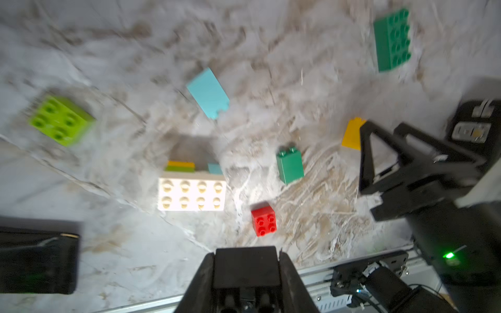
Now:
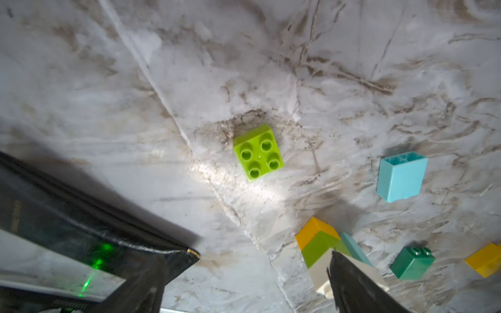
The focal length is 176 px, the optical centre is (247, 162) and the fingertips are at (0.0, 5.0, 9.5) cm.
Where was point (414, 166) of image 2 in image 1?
[203, 79]
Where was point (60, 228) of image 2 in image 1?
out of view
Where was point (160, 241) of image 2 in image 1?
[29, 236]
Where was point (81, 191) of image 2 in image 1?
out of view
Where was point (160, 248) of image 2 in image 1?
[30, 242]
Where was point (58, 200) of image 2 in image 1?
out of view
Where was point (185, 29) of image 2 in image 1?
out of view
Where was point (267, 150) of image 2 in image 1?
[55, 113]
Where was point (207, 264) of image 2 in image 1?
[106, 246]
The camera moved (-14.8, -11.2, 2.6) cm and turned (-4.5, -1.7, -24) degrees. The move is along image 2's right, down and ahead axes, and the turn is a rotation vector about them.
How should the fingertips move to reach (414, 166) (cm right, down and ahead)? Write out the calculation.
Match in image 1: (203, 79)
Lens distortion: small
Corrected for the turn = (203, 79) rotated by (4.5, 1.7, 24) degrees = (248, 52)
Shift in x = 248 - 414 = -166 px
Pixels from centre = 248 - 247 = 1 px
Depth = (focal length * move right - pixels from centre * move ahead) / shift = (176 * (-14.8) - 1 * 2.6) / (-166) = (-2604.8 - 2.6) / (-166) = -2607.4 / (-166) = 15.7 cm
Right of the camera = (x - centre x) * depth / focal length = (414 - 247) * 15.7 / 176 = 14.9 cm
Down from the camera = (y - centre y) * depth / focal length = (166 - 162) * 15.7 / 176 = 0.4 cm
Offset = (right, down, depth) - fingertips = (14.9, 0.4, 15.7) - (0.0, 5.0, 9.5) = (14.9, -4.6, 6.2) cm
Between the fingers? no
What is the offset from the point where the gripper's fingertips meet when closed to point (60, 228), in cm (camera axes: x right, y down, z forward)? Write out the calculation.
Match in image 1: out of view, so can't triangulate
Depth by eye ≈ 14.4 cm
Right of the camera ≈ -15.4 cm
Down from the camera ≈ 5.0 cm
Offset = (right, down, depth) - fingertips = (-15.4, 5.0, 14.4) - (0.0, 5.0, 9.5) = (-15.4, 0.0, 4.9) cm
Between the fingers? no
